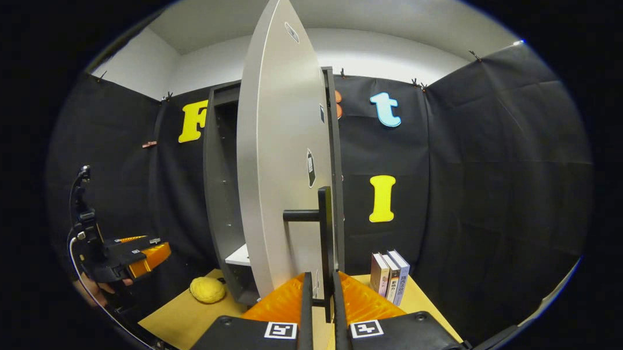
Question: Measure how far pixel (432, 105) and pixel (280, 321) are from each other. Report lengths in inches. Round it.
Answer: approx. 52 in

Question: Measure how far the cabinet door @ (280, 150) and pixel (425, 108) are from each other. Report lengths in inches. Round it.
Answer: approx. 49 in

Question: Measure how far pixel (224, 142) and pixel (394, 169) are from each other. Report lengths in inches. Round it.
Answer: approx. 34 in

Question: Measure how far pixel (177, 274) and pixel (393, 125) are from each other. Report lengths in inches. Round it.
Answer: approx. 65 in

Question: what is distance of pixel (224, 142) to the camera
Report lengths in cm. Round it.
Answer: approx. 51 cm

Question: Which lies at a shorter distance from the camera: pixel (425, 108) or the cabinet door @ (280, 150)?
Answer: the cabinet door @ (280, 150)

